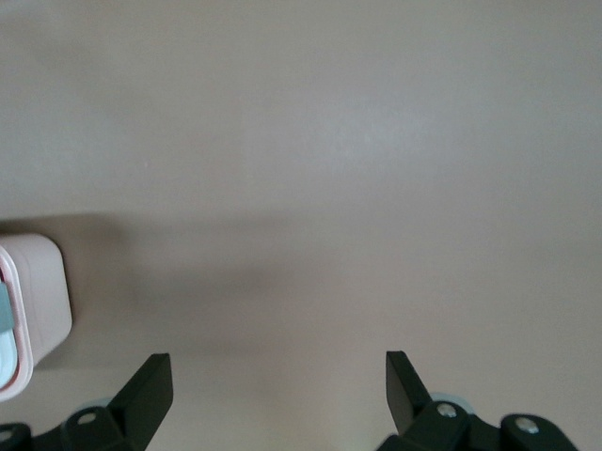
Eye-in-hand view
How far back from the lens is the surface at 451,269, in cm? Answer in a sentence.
The distance between the lens and the surface at 451,269 is 60.4 centimetres.
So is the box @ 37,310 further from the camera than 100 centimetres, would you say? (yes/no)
No.
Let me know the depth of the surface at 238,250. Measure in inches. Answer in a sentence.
From the viewpoint of this photo, the surface at 238,250 is 23.9 inches away.
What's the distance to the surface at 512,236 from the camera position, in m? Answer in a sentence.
From where the picture was taken, the surface at 512,236 is about 0.593 metres away.
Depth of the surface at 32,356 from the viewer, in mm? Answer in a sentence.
From where the picture was taken, the surface at 32,356 is about 498 millimetres away.
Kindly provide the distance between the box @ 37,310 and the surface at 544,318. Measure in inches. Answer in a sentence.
Between the box @ 37,310 and the surface at 544,318, the distance is 31.4 inches.
